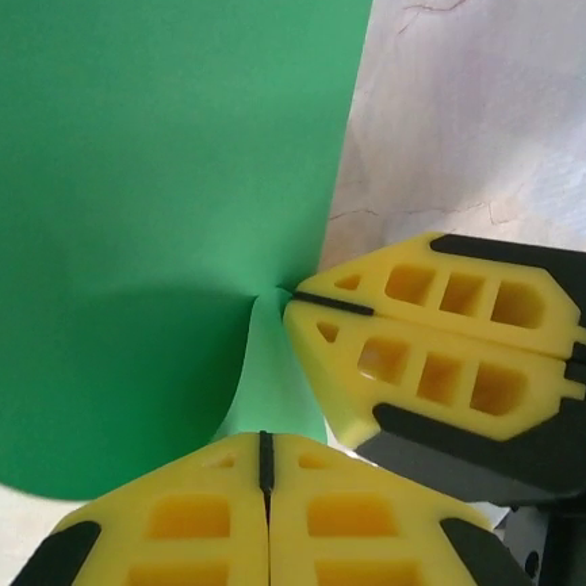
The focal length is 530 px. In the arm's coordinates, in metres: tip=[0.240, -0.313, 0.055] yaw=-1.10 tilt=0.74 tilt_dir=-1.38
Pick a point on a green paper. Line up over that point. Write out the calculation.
Green paper: pixel (91, 126)
Spot straight below the gripper: (160, 357)
Offset right in the picture ≈ -0.005 m
Offset up in the picture ≈ 0.053 m
Picture right, in the arm's axes = (cos(yaw), sin(yaw)) = (cos(-1.10), sin(-1.10)) = (0.454, -0.891)
Picture up, in the arm's axes = (-sin(yaw), cos(yaw)) = (0.891, 0.454)
Move = offset right × picture right + offset up × picture up = -0.005 × (0.454, -0.891) + 0.053 × (0.891, 0.454) = (0.045, 0.029) m
New position = tip + move = (0.240, -0.313) + (0.045, 0.029) = (0.285, -0.284) m
Distance to move = √(0.045² + 0.029²) = 0.054 m
Lined up before moving (within 0.02 m)? 0.054 ≥ 0.02, so no
